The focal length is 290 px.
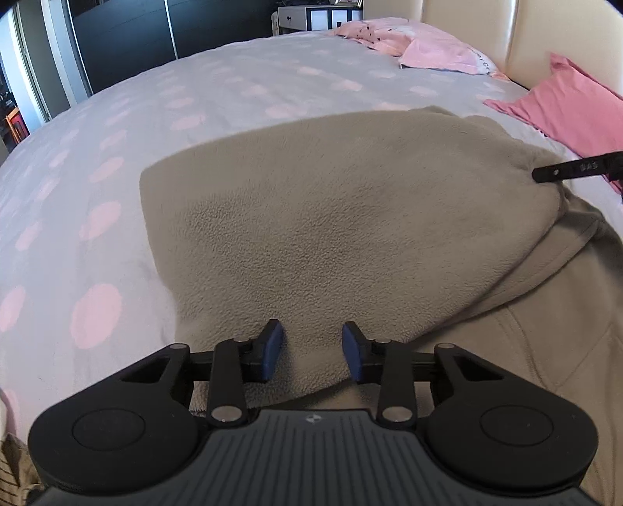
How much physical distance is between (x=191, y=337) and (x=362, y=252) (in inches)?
4.18

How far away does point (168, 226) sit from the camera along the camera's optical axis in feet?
0.550

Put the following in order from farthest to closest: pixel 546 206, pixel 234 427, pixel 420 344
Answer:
pixel 546 206 → pixel 420 344 → pixel 234 427

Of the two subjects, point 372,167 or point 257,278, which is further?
point 372,167

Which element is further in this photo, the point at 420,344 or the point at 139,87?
the point at 139,87

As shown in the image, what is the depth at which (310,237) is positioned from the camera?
0.167 metres

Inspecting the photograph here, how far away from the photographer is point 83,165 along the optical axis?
41.6cm

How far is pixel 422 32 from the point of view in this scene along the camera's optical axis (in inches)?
30.92

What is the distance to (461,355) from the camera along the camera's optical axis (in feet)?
0.278

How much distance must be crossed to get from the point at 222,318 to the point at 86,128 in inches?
32.05

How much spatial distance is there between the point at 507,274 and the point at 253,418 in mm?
199

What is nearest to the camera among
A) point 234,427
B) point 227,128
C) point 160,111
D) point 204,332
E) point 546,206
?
point 234,427

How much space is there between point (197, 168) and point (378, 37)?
0.985 m

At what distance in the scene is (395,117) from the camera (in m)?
0.221

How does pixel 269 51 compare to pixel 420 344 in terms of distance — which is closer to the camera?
pixel 420 344

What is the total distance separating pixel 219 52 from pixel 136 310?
3.654ft

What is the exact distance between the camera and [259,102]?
19.31 inches

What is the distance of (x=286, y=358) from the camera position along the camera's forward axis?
14.4 cm

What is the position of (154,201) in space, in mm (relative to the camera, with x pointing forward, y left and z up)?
(180, 113, 43)

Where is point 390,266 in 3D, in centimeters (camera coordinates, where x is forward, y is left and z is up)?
(16.6, -4.4, -0.3)

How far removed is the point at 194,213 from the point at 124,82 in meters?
1.206

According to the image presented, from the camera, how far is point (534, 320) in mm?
191

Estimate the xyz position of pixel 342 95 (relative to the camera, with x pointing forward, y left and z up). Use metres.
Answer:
(0.501, -0.052, 0.324)
